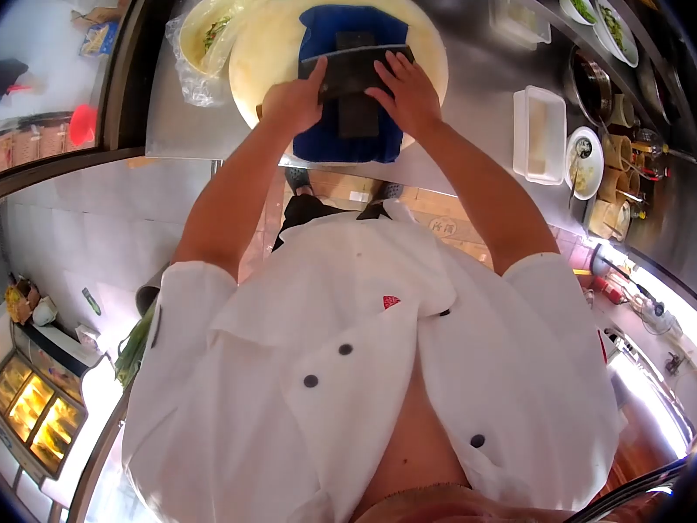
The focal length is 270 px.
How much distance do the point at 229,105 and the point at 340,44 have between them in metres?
0.30

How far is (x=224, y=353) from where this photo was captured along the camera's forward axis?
0.19 metres

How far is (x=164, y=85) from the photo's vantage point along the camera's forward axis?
445 mm

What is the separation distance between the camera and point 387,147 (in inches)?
20.12

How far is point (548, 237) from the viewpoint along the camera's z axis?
272mm

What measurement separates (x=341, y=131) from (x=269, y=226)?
104.7 cm

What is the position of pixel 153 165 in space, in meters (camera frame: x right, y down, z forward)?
(-1.189, -0.575, 1.238)

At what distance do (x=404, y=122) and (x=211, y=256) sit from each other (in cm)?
37.4

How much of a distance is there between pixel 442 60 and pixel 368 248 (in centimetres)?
46.4

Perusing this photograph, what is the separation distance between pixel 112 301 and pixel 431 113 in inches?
98.69

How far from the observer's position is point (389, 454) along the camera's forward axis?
145 mm

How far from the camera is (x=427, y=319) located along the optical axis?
0.24 m

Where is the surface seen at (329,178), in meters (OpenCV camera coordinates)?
(-0.100, -0.431, 1.346)

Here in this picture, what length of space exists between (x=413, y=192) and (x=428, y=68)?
43.18 inches

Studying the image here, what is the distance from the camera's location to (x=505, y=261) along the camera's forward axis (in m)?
0.31

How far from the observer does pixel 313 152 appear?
48.8 cm

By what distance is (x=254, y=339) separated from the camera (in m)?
0.20

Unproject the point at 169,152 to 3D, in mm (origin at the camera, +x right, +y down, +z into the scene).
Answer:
(-454, -273, 525)
